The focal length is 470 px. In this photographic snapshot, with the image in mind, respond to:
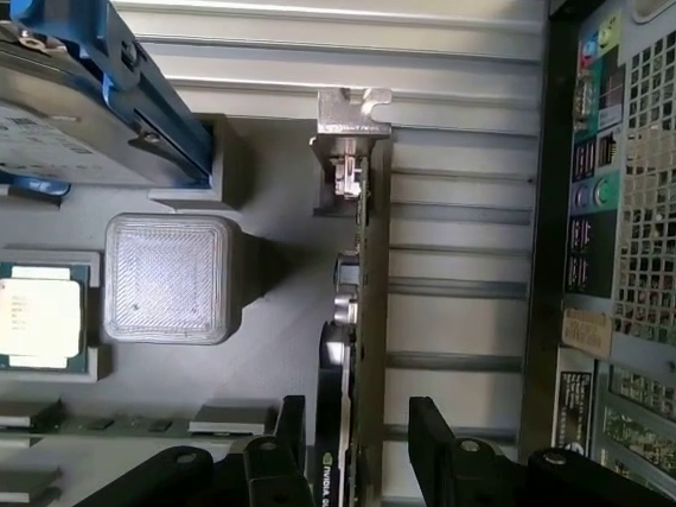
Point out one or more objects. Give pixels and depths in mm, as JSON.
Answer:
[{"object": "gpu", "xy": [363, 274], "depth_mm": 168}]

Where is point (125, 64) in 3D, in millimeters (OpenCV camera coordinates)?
(-52, -46, 114)

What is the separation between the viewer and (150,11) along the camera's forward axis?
0.246 metres

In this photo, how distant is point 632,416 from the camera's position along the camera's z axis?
203mm

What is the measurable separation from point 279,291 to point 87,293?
3.71 inches

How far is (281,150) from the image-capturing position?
240 millimetres

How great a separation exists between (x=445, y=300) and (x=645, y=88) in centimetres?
12.6

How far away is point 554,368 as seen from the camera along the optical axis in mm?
231

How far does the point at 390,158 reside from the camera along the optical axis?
0.810ft

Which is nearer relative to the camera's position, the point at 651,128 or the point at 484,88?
the point at 651,128

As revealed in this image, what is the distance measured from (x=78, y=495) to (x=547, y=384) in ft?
0.809

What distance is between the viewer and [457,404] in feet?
0.816

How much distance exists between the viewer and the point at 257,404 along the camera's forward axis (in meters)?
0.239

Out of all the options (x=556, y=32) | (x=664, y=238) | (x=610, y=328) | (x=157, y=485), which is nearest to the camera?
(x=157, y=485)

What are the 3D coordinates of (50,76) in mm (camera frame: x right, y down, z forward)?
(-65, -40, 104)

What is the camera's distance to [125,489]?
88 millimetres

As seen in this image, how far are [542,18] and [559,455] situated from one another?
0.227m

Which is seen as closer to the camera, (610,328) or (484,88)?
(610,328)
